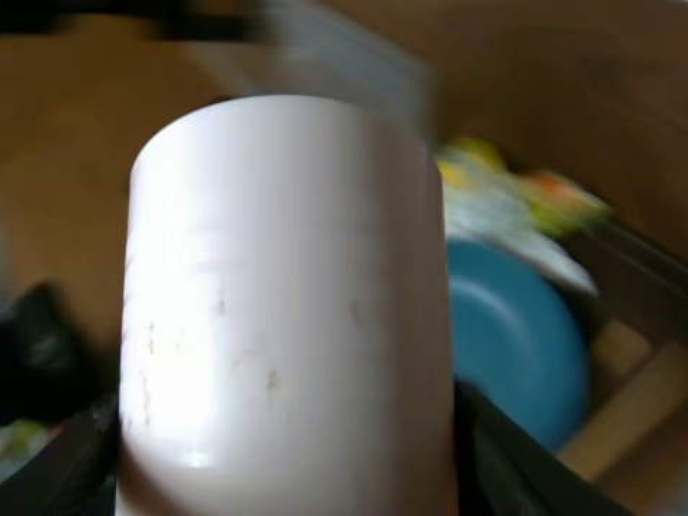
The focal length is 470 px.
**how much behind the spot at pixel (189, 232) is the spot at pixel (118, 208)**
Along the optical axis, the spot at pixel (118, 208) is offset behind the spot at pixel (189, 232) by 57.6 centimetres.

**Give me the direct distance from the spot at pixel (568, 248) to the spot at pixel (189, 232).**
From the spot at pixel (568, 248) to the spot at pixel (189, 232) it is 40.9 centimetres.

**Distance of the spot at pixel (446, 191) from the lens?**
Seen from the camera, the spot at pixel (446, 191) lies at a depth of 46.4 centimetres.

**Let me know the depth of the spot at pixel (178, 192).**
The spot at pixel (178, 192) is at a depth of 7.8 centimetres.

**Tell me how far into the scene the spot at pixel (568, 248) sits, measured from the camera.**
The z-distance from the camera to the spot at pixel (568, 248) is 42.2 centimetres.

**How far back from the lens is the spot at pixel (308, 39)?**
The distance from the camera to the spot at pixel (308, 39) is 64.3 centimetres.

